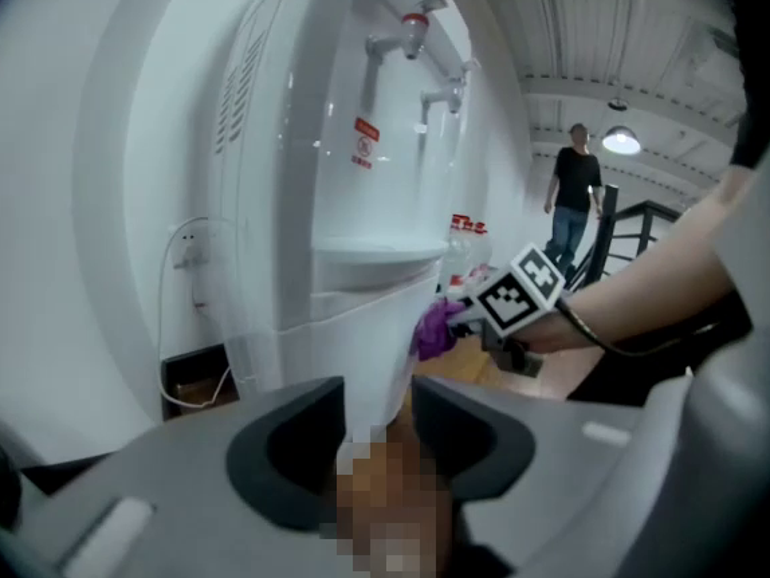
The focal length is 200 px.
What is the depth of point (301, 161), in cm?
10.3
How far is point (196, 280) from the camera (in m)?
0.399
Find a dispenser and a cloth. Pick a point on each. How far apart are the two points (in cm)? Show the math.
Dispenser: at (330, 179), depth ≈ 15.6 cm
Cloth: at (433, 330), depth ≈ 30.7 cm
Offset in the image plane ≈ 21.5 cm
Depth offset = 30.7 - 15.6 = 15.1 cm
Distance = √(offset in the image plane² + depth offset²) = √(21.5² + 15.1²) = 26.3 cm
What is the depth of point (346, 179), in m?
0.168
